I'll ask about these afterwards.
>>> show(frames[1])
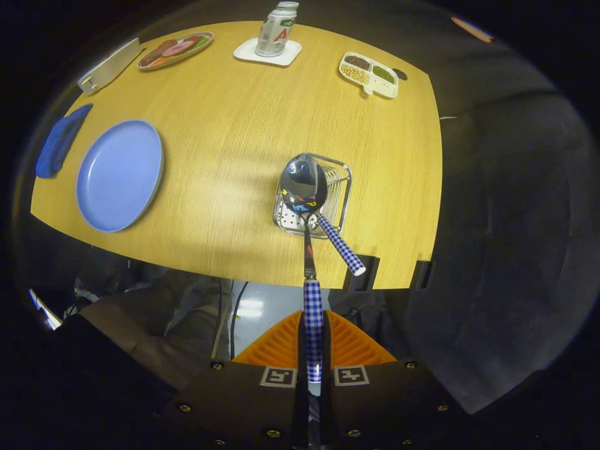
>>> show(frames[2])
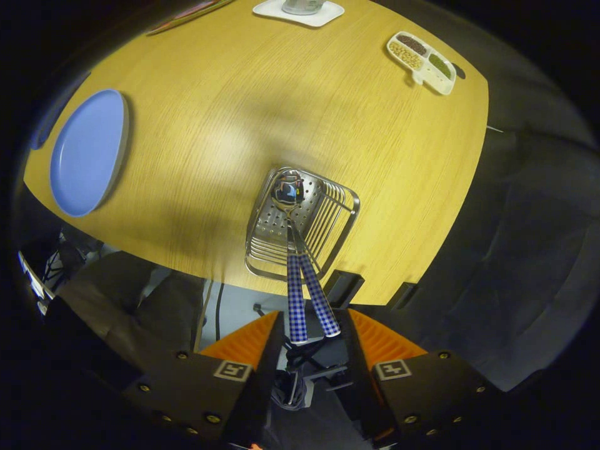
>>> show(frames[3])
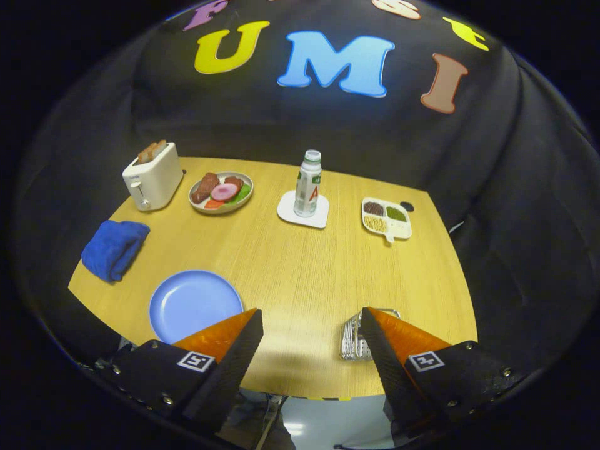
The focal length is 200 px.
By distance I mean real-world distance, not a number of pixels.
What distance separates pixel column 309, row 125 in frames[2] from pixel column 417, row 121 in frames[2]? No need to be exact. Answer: 17 centimeters
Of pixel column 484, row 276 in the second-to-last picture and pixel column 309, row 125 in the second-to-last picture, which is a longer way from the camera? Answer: pixel column 484, row 276 in the second-to-last picture
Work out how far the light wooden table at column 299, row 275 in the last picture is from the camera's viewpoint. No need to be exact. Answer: 41 centimeters
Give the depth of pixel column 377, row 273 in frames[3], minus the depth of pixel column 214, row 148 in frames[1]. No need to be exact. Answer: 14 centimeters
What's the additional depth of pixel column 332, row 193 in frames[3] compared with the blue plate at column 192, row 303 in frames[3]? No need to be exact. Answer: 31 centimeters
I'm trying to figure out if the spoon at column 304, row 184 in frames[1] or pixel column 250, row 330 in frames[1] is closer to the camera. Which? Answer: the spoon at column 304, row 184 in frames[1]
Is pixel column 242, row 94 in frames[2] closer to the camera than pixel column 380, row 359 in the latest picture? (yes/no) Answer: no
